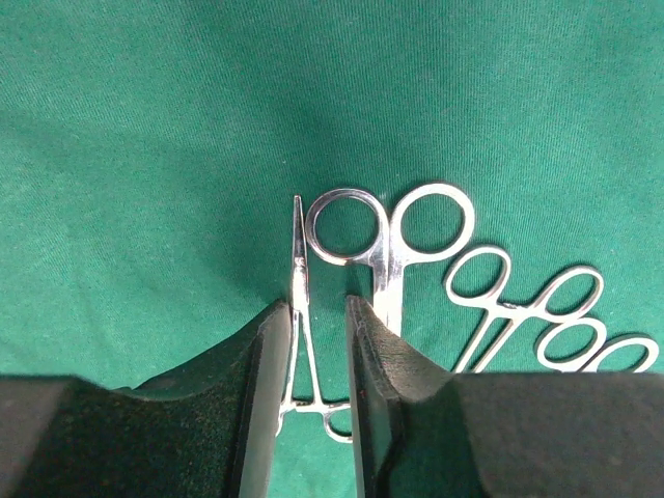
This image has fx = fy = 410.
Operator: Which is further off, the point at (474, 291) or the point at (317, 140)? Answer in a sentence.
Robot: The point at (474, 291) lies farther out.
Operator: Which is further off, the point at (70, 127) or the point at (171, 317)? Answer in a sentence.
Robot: The point at (171, 317) lies farther out.
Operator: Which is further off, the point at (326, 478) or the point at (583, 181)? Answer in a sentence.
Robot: The point at (326, 478) lies farther out.
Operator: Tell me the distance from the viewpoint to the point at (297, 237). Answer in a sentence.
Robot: I'd say 131 millimetres.
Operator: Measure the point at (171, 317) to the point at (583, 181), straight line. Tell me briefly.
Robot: 146 millimetres
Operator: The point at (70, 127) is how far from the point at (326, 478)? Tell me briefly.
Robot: Somewhere around 196 millimetres.
